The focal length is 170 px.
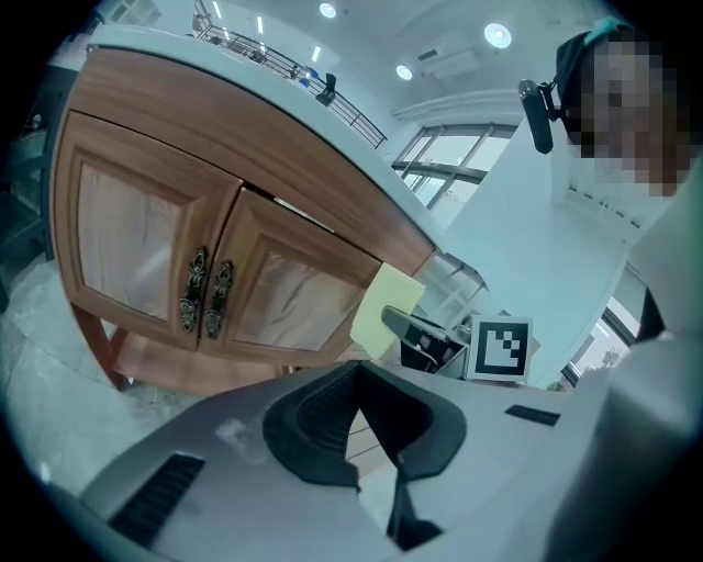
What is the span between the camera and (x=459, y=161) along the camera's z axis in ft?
9.299

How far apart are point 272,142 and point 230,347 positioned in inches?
11.66

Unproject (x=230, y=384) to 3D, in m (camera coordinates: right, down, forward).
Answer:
(-0.374, 0.314, 0.379)

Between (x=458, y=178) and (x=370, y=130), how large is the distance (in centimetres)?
360.5

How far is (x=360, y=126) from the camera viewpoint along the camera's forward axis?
4.222 metres

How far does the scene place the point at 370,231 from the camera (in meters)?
0.204

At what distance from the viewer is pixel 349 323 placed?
30.6 cm

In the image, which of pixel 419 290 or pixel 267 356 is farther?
pixel 267 356

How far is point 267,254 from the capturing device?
0.176 m

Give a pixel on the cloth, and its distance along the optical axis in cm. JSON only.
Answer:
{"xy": [378, 332], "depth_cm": 25.0}

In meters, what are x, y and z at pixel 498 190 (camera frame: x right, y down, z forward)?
(2.189, -1.382, 1.882)

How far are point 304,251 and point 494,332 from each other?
0.220 m

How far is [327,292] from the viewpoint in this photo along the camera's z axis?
24.6 cm

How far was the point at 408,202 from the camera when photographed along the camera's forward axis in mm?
191

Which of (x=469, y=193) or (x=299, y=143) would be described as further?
(x=469, y=193)

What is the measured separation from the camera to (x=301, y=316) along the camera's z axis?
0.843 feet

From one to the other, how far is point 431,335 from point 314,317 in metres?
0.180

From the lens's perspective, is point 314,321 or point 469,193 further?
point 469,193
